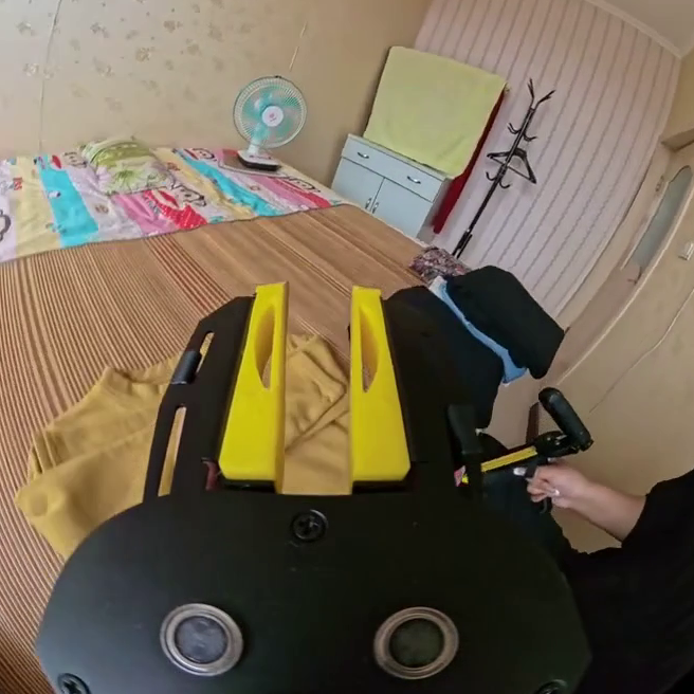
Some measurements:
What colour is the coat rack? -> The coat rack is black.
how far is it point (463,148) to the small fan located at (270,116) -> 2.19m.
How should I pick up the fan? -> Switch it off, hold the base or stand
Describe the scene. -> A gripper with two jaws is held over a bed with a striped brown cover, where folded clothes are lying. Behind it are a patterned blanket, a pillow, a fan, a small cabinet and a black coat rack. A person's hand is visible on the right, holding a black and yellow device.
